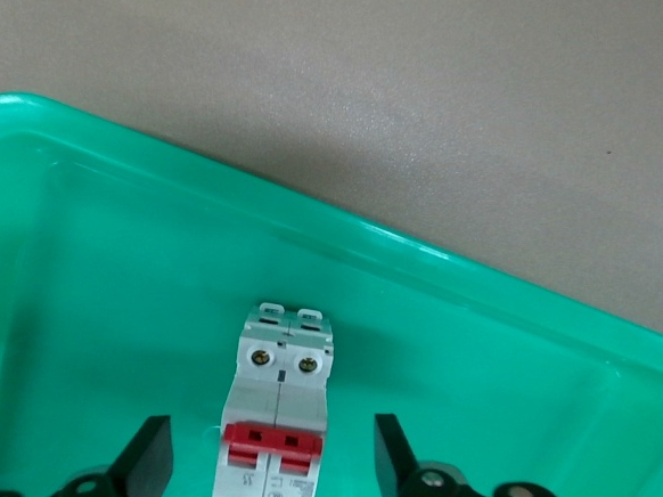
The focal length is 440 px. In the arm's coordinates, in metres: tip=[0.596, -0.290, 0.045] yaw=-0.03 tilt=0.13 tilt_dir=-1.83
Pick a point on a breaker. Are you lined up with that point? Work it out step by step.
Breaker: at (273, 413)
Going straight down, the gripper lands at: (272, 430)
Gap right in the picture ~ 0.002 m
Gap up in the picture ~ 0.016 m
Picture right, in the arm's axes = (cos(yaw), sin(yaw)) = (cos(-0.03), sin(-0.03)) = (1.000, -0.030)
Picture up, in the arm's axes = (-sin(yaw), cos(yaw)) = (0.030, 1.000)
Move = gap right * picture right + gap up * picture up = 0.002 * (1.000, -0.030) + 0.016 * (0.030, 1.000) = (0.002, 0.016) m
Target = tip + move = (0.596, -0.290) + (0.002, 0.016) = (0.598, -0.274) m
Length of the move = sqrt(0.002**2 + 0.016**2) = 0.016 m
Lined up (within 0.02 m)? 0.016 < 0.02, so yes
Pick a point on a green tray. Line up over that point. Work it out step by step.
Green tray: at (107, 257)
Going straight down, the gripper lands at: (272, 430)
Gap right in the picture ~ -0.078 m
Gap up in the picture ~ 0.056 m
Picture right, in the arm's axes = (cos(yaw), sin(yaw)) = (cos(-0.03), sin(-0.03)) = (1.000, -0.030)
Picture up, in the arm's axes = (-sin(yaw), cos(yaw)) = (0.030, 1.000)
Move = gap right * picture right + gap up * picture up = -0.078 * (1.000, -0.030) + 0.056 * (0.030, 1.000) = (-0.076, 0.058) m
Target = tip + move = (0.596, -0.290) + (-0.076, 0.058) = (0.520, -0.232) m
Length of the move = sqrt((-0.076)**2 + 0.058**2) = 0.096 m
Lined up before the move (within 0.02 m)? 0.096 >= 0.02, so no
